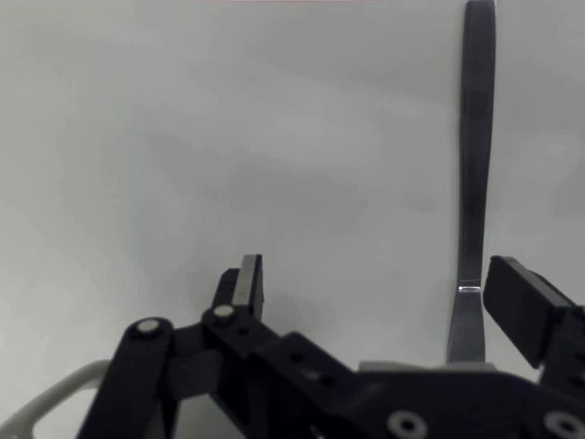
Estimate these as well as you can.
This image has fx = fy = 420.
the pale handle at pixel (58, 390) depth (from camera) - 138 mm
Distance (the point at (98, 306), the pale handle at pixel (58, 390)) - 62 mm
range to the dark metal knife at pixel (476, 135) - 166 mm
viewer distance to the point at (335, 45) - 161 mm
